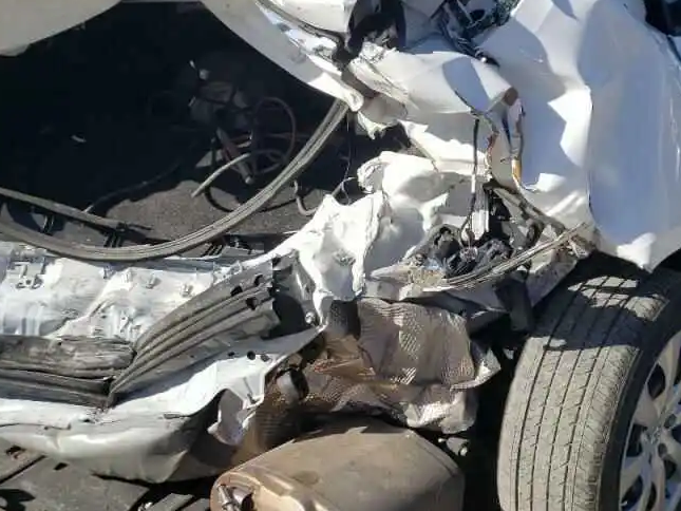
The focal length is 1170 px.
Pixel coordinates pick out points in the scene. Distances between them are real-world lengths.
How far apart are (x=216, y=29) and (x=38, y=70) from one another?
494 mm

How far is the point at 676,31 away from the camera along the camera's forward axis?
2.64 meters

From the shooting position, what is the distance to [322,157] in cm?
273

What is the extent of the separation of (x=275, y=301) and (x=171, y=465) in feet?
1.61

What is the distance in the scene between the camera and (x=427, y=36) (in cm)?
219

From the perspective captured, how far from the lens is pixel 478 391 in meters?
2.64

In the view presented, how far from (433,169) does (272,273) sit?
14.8 inches

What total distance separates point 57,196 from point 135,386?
0.83 m

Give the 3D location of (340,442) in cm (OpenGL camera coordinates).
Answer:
(0, -41, -253)

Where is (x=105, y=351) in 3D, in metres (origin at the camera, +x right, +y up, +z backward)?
(-0.49, -0.20, -2.46)

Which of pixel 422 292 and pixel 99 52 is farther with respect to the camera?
pixel 99 52

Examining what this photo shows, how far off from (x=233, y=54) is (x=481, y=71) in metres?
1.11

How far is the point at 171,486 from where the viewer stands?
8.99 ft

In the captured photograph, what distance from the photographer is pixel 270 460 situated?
96.9 inches

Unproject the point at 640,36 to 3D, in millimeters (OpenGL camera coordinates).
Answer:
(649, 474, -2484)

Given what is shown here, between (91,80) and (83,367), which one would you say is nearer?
(83,367)

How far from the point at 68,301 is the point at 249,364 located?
0.53 m

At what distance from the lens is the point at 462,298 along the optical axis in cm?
235

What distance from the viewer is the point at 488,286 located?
7.74 feet

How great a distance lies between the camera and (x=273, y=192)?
250 cm

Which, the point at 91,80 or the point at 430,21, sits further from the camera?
the point at 91,80
